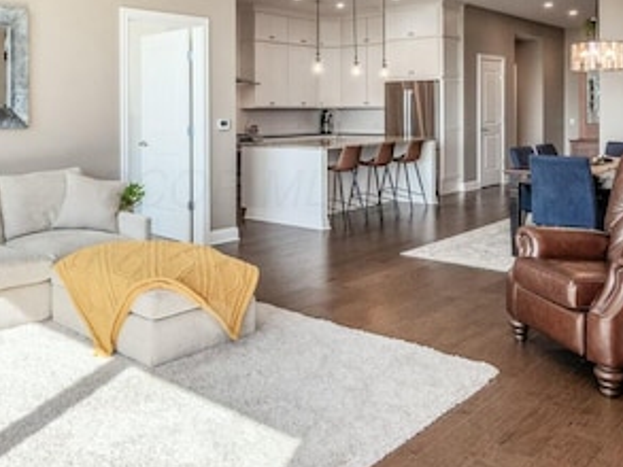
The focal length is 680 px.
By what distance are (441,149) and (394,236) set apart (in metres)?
3.42

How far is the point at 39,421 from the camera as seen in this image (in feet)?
9.09

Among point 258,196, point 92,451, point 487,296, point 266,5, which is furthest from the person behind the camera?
point 266,5

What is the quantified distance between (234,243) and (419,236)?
190cm

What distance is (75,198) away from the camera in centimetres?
475

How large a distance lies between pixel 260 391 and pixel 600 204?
3668 mm

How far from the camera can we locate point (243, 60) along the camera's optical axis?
946 cm

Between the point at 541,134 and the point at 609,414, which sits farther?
the point at 541,134

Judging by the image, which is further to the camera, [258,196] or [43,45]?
[258,196]

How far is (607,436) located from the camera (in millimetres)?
2891

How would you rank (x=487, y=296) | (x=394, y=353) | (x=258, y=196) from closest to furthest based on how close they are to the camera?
(x=394, y=353), (x=487, y=296), (x=258, y=196)

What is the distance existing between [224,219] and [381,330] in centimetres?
290

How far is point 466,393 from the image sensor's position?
10.6 feet

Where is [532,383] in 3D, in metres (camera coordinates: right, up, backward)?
(1.01, -0.69, -3.40)

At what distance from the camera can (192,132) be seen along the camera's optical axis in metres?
6.10

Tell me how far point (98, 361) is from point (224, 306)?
2.34 ft

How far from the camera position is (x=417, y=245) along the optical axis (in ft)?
21.9

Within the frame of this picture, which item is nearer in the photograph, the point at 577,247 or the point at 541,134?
the point at 577,247

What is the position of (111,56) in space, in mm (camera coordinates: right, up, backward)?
(-1683, 1493, -5499)

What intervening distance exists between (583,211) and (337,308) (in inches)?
81.6

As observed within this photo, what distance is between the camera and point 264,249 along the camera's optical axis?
6365 millimetres

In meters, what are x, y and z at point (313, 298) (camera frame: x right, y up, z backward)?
(0.00, -0.43, -4.74)

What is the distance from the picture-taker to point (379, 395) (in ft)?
10.3
